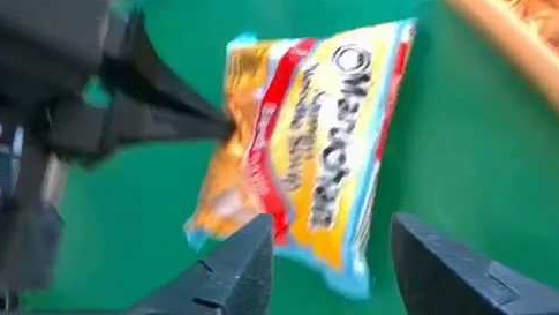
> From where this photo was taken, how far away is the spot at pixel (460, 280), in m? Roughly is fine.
0.06 m
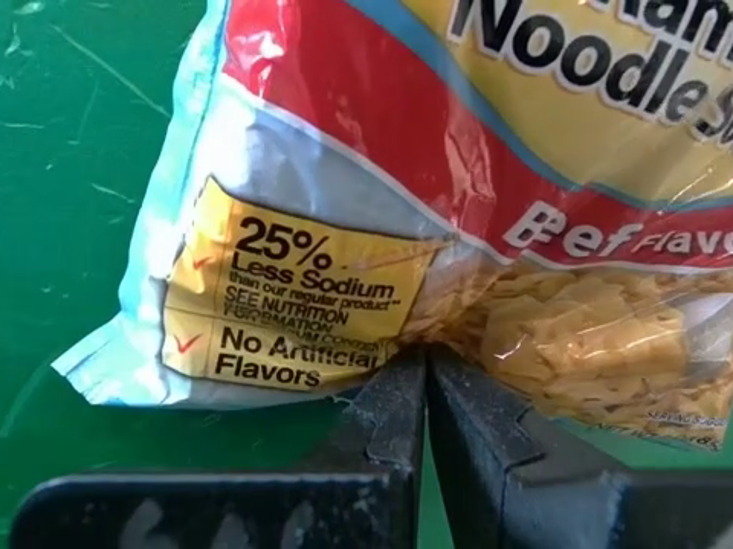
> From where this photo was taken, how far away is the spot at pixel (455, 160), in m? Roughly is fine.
0.08 m
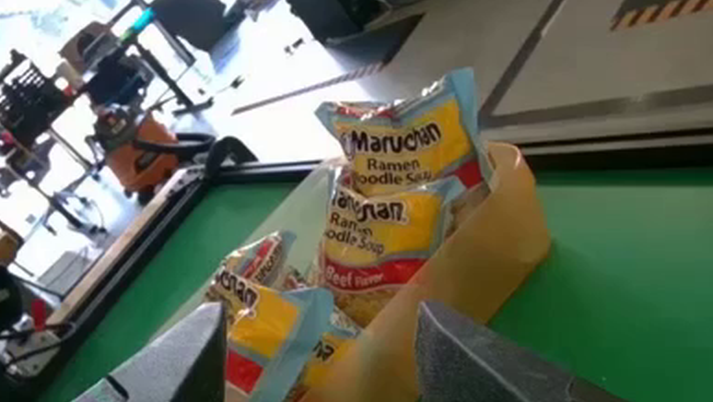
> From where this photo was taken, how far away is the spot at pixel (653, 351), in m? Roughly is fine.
0.29 m
